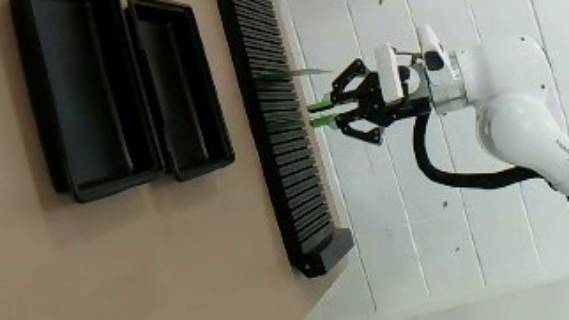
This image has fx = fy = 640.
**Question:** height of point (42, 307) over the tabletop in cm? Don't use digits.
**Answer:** Zero centimetres.

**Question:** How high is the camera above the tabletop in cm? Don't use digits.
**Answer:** Thirty-two centimetres.

